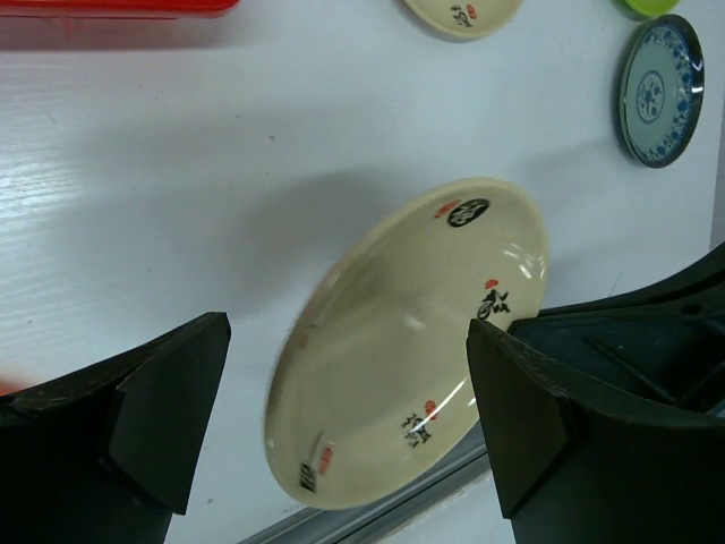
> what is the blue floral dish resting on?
It's resting on the white tabletop.
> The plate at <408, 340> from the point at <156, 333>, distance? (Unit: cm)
16.2
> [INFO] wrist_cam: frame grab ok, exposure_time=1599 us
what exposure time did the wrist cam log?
The logged exposure time was 1599 us.
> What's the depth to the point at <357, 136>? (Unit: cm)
31.2
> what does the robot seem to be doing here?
Picking up or moving a dish
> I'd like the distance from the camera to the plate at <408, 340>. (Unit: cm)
19.8
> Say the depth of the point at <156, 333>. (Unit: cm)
26.9
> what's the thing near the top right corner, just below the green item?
It's a small plate with a blue floral pattern.
